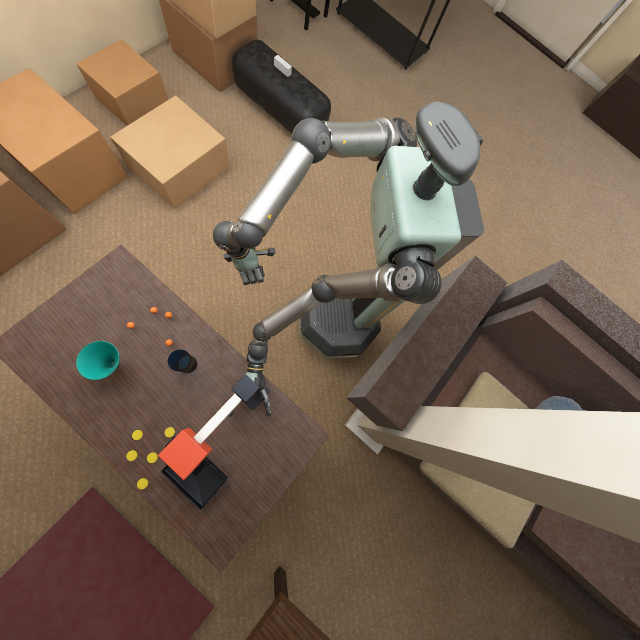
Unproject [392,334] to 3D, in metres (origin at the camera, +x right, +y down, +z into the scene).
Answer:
(0.532, 0.106, 2.295)

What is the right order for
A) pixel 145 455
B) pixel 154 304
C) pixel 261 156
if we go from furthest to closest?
pixel 261 156, pixel 154 304, pixel 145 455

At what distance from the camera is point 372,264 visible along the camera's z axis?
241.3cm

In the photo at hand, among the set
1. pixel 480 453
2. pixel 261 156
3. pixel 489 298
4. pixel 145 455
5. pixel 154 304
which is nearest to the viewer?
pixel 480 453

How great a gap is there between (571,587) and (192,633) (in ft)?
6.587

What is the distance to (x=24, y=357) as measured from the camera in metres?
1.178

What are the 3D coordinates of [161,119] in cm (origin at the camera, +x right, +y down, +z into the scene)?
(-107.4, -135.8, 211.9)

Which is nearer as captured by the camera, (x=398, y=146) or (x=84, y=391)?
(x=398, y=146)

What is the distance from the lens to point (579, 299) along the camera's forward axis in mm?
1343

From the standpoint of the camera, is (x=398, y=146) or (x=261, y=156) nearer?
(x=398, y=146)

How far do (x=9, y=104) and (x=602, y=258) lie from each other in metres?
4.497

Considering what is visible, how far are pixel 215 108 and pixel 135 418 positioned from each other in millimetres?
2500

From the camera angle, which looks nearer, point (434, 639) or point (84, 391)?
point (84, 391)

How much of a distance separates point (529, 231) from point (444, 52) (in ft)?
6.690

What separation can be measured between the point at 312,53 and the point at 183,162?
1.809m

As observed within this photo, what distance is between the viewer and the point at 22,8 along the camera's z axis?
1.880 m

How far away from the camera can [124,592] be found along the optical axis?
1.666 metres

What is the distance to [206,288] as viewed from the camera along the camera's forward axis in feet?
7.095

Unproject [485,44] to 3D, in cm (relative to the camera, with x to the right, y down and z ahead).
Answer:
(173.1, -288.1, 327.2)

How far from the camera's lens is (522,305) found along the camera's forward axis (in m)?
1.494

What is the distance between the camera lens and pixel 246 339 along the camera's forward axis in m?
2.118

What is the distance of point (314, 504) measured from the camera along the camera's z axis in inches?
76.06

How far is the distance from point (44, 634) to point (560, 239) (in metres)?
4.368
